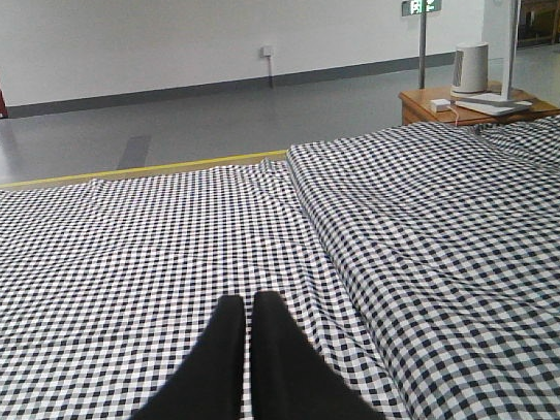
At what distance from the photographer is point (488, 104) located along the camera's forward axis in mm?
1882

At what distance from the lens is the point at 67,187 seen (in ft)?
4.855

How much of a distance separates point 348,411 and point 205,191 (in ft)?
4.240

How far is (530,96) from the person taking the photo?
182.6cm

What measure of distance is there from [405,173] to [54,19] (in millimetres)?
3814

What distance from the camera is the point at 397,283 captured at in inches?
31.67

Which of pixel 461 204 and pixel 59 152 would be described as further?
pixel 59 152

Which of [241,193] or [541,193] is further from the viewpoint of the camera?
[241,193]

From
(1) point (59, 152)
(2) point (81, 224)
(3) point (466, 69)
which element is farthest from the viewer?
(1) point (59, 152)

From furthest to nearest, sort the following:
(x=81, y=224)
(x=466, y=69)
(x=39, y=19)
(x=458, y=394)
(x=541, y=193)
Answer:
(x=39, y=19) → (x=466, y=69) → (x=81, y=224) → (x=541, y=193) → (x=458, y=394)

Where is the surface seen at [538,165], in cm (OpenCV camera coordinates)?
(56.5, -9.8, 116.6)

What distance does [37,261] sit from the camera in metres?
1.078

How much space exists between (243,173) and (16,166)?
95.22 inches

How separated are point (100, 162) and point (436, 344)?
2.868 m

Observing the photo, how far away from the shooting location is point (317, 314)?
2.712 feet

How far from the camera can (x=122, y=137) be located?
11.776 ft

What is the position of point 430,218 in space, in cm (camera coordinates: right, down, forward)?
(28.5, 1.5, 99.5)

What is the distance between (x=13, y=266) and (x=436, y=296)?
850 millimetres

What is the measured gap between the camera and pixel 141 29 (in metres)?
4.190

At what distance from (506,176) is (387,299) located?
554mm

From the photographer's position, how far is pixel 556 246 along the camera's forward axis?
0.854 meters

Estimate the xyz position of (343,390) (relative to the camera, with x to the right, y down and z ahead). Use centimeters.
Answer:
(0.9, 2.7, 7.8)

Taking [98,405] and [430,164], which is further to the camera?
[430,164]
